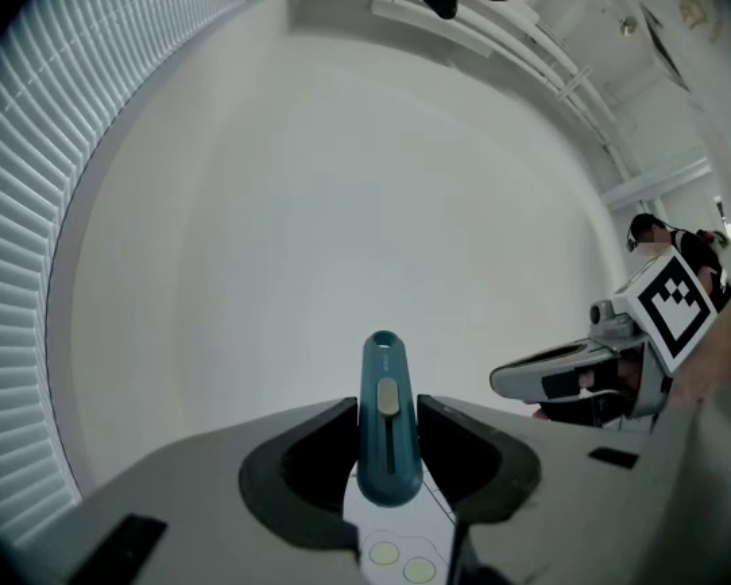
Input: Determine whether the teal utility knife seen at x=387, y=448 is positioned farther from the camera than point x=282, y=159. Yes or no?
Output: no
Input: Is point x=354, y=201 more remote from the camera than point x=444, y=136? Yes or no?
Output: no
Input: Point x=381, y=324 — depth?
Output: 18.1 inches
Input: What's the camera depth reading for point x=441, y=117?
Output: 25.7 inches
